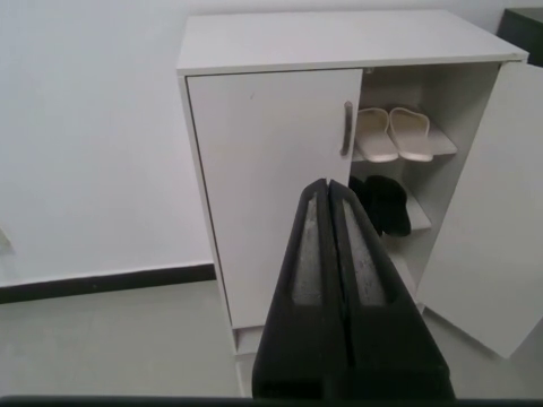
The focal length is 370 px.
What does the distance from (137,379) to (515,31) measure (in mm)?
1268

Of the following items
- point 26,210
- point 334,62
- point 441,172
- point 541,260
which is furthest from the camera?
point 26,210

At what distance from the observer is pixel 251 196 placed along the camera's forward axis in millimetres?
668

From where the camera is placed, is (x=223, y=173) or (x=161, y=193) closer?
(x=223, y=173)

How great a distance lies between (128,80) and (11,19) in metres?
0.216

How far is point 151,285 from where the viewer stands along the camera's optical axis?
4.075 ft

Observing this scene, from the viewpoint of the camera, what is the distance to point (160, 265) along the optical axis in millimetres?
1202

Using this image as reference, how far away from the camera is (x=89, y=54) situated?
2.560 ft

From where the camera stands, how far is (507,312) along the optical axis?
839 mm

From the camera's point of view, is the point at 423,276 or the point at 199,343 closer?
the point at 423,276

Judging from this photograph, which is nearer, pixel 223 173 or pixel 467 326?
pixel 223 173

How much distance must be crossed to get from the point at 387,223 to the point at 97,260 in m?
0.859

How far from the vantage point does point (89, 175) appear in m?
0.963

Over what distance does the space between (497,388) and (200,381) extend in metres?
0.834

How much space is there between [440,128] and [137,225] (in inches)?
33.16

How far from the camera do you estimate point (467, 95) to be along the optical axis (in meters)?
0.705

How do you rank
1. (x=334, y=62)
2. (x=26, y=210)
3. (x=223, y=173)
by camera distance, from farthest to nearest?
(x=26, y=210)
(x=223, y=173)
(x=334, y=62)

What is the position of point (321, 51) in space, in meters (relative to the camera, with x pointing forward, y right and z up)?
(0.553, 0.076, 0.227)

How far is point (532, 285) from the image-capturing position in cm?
76.4

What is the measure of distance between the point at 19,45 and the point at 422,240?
99.2 cm

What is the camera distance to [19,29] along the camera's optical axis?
741mm

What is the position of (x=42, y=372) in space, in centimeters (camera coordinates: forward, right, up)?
(106.4, -63.2, -46.9)

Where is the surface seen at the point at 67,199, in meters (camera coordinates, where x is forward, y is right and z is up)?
(1.002, -0.528, 0.010)
